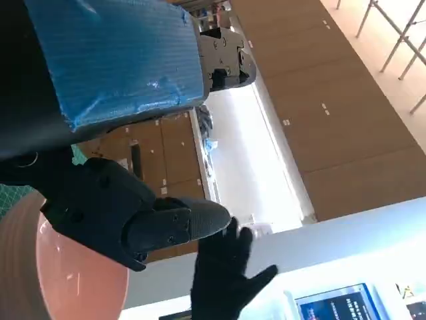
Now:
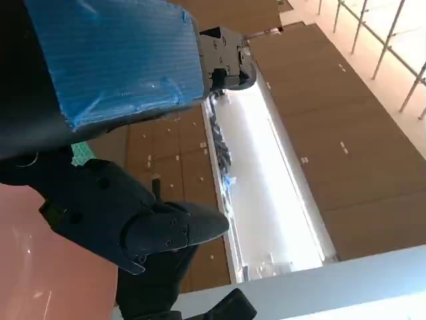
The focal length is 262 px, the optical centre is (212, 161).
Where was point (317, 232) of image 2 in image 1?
[297, 193]
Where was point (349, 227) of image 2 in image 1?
[328, 188]
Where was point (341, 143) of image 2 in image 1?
[322, 104]
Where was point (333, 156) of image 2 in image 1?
[315, 118]
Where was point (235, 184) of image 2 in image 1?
[217, 148]
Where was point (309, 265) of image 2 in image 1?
[290, 226]
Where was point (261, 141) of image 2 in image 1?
[243, 104]
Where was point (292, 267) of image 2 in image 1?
[273, 227]
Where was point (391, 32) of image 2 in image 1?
out of view
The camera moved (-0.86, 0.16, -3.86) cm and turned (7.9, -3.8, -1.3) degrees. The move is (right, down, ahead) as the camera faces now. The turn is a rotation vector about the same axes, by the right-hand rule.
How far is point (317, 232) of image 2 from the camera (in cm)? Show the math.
Match in image 1: (297, 193)
Lens distortion: small
Corrected for the turn = (297, 193) rotated by (-7.9, 3.8, 1.3) degrees = (318, 234)
Disparity in y = 234 − 232 = 2 px, too small to triangulate
Estimated depth ≈ 173.2 cm
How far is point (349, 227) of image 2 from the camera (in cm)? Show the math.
Match in image 1: (328, 188)
Lens distortion: small
Corrected for the turn = (328, 188) rotated by (-7.9, 3.8, 1.3) degrees = (352, 230)
Disparity in x = 352 − 349 = 3 px, too small to triangulate
Estimated depth ≈ 159.3 cm
